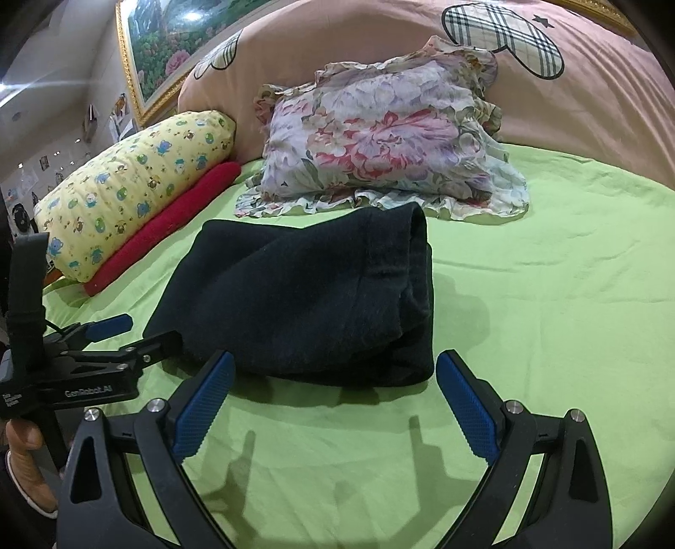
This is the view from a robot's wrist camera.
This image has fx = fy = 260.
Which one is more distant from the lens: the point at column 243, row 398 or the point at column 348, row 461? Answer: The point at column 243, row 398
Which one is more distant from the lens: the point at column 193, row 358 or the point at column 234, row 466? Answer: The point at column 193, row 358
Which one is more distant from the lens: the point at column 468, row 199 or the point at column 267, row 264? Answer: The point at column 468, row 199
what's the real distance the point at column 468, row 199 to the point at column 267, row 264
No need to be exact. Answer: 25 centimetres
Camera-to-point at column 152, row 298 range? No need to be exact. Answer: 30 centimetres
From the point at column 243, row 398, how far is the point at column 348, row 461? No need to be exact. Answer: 9 centimetres
